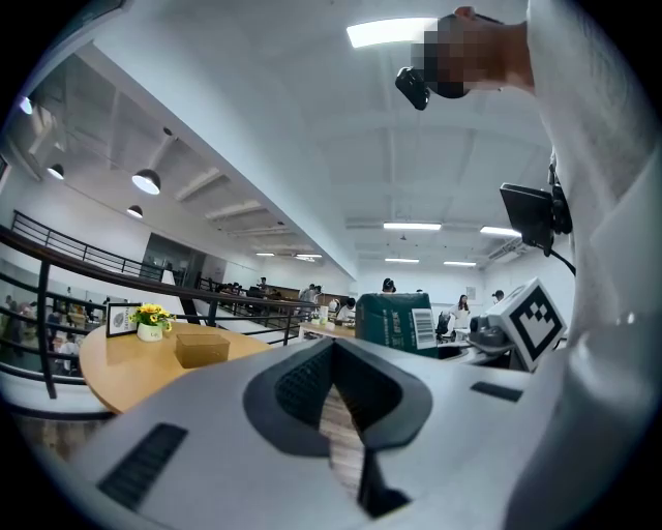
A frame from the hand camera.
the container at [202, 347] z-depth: 0.45 meters
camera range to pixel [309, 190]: 2.43 meters
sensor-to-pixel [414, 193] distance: 3.03 meters
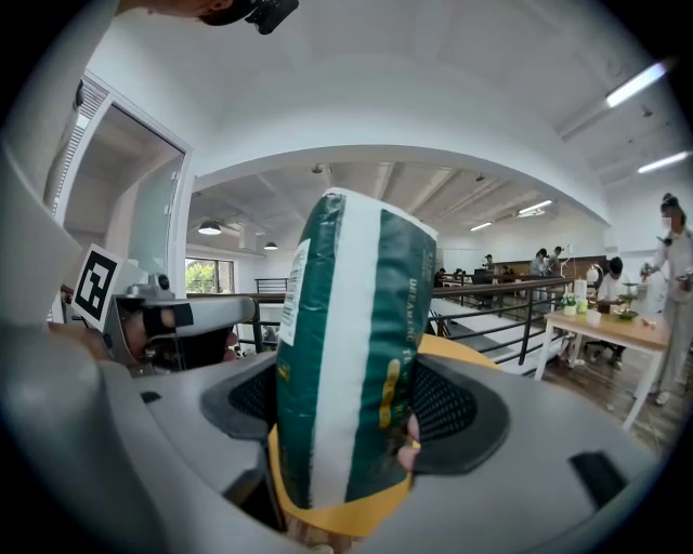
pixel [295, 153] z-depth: 1.06 meters
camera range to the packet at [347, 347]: 0.06 meters
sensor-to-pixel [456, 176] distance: 3.09 meters
